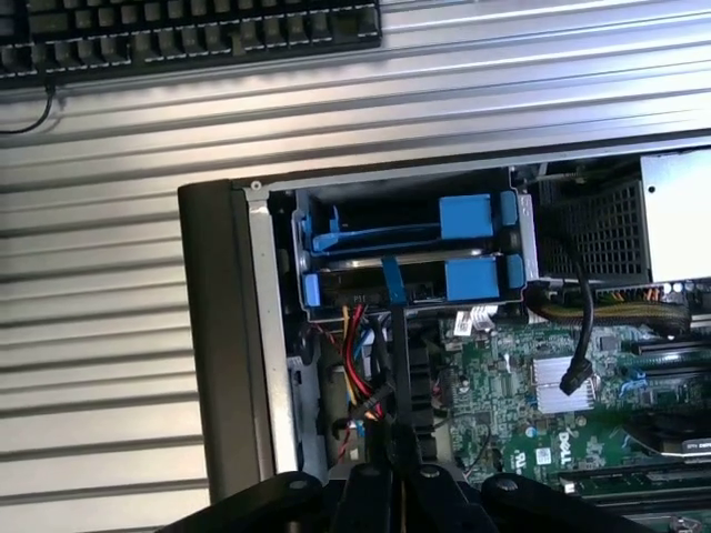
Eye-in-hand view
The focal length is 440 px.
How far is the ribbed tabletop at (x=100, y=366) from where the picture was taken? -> around 39.8 centimeters
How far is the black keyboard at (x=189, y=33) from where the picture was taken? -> around 35.4 centimeters
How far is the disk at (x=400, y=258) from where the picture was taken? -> around 23.5 centimeters
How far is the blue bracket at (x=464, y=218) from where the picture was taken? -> around 22.6 centimeters
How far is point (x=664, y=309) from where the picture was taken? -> around 27.5 centimeters
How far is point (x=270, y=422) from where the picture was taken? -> around 21.8 centimeters
